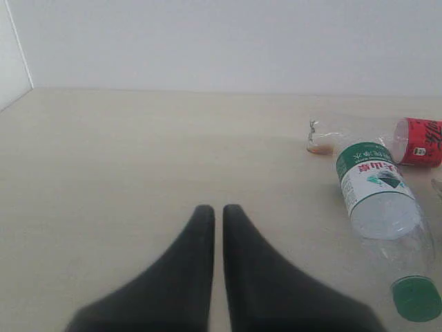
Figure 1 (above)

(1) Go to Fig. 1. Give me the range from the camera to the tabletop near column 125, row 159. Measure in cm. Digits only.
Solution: 48.4
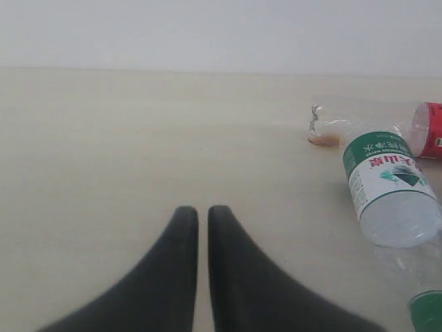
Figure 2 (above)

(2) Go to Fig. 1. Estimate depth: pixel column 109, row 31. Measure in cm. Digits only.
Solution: 63.0
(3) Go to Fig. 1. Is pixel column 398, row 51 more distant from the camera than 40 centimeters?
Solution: Yes
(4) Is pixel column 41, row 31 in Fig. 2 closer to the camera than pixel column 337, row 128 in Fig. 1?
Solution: No
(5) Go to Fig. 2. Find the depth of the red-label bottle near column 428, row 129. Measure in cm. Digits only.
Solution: 44.1
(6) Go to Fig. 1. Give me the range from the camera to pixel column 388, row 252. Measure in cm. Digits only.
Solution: 34.1
